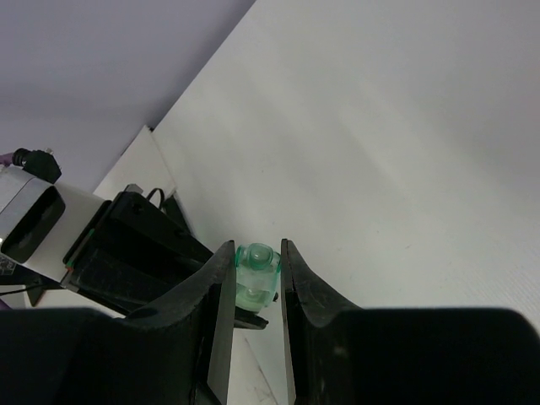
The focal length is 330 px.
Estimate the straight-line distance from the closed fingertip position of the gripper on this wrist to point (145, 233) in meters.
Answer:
0.12

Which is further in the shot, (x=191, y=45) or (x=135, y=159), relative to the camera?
(x=135, y=159)

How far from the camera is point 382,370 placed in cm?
3.0

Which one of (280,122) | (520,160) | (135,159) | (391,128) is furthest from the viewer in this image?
(135,159)

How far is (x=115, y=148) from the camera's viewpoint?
0.71 m

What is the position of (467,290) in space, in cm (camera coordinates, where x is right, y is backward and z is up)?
(19.7, -33.2, -8.6)

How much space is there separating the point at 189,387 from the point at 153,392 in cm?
1.4

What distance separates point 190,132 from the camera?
600 millimetres

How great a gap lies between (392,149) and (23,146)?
63.4 centimetres

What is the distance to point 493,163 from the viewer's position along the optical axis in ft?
1.10

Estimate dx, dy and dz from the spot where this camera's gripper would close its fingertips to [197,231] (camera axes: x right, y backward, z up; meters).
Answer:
(-0.117, -0.404, -0.025)

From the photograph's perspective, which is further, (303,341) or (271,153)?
(271,153)

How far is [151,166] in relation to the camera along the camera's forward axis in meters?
0.65

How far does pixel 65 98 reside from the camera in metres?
0.57

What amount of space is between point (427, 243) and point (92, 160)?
66.1 centimetres

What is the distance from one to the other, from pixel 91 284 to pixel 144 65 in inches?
19.70

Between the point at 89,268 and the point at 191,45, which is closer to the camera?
the point at 89,268

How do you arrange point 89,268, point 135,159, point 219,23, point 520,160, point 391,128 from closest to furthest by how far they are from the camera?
point 89,268 → point 520,160 → point 391,128 → point 219,23 → point 135,159

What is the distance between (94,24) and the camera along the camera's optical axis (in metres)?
0.51

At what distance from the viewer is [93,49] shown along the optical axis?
53.2 cm

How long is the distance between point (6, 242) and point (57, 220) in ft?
0.16

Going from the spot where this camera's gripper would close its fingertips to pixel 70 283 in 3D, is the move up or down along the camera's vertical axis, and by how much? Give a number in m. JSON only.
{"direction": "down", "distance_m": 0.032}

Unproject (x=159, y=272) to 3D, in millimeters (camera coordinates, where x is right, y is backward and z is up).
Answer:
(-82, -241, -49)

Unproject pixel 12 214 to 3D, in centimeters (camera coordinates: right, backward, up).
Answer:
(-13.6, -17.3, -0.5)

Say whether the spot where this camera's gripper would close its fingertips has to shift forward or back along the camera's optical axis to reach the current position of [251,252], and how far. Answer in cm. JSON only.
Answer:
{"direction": "back", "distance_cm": 2.4}

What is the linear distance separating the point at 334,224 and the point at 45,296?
0.76m

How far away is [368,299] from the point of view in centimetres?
38.5
